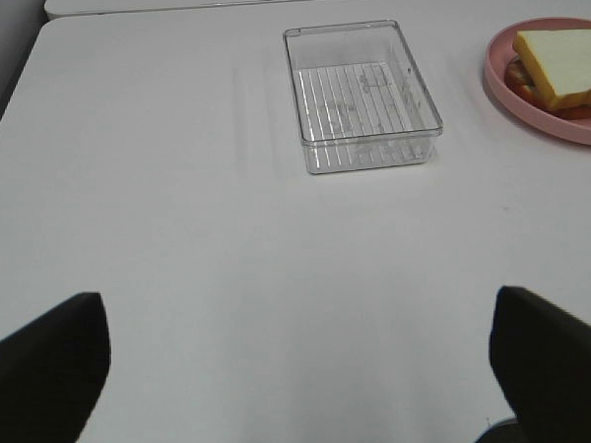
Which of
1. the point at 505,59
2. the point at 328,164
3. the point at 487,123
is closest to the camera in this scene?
the point at 328,164

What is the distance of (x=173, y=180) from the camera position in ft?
1.565

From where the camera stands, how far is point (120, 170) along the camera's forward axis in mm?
487

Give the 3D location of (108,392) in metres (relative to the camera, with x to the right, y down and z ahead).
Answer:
(-0.132, 0.121, 0.356)

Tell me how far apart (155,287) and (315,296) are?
13.2 cm

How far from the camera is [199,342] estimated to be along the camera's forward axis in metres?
0.376

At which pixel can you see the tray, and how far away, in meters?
(361, 94), 0.551 meters

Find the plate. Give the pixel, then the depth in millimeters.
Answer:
(544, 121), 484 millimeters

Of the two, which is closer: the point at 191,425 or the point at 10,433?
the point at 10,433

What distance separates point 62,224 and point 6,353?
39.3 centimetres

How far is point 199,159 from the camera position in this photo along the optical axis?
0.494m

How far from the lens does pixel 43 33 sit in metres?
0.642

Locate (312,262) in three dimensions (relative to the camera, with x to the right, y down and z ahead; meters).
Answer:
(0.015, 0.035, 0.416)

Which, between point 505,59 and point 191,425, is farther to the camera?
point 505,59

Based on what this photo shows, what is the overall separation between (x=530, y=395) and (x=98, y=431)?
315mm

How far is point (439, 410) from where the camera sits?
341 mm

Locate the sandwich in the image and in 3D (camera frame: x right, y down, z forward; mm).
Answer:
[570,71], at (291, -159, 509)

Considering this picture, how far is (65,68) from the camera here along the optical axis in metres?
0.594

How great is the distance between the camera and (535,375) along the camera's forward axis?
0.104 meters

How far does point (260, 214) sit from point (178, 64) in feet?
0.858
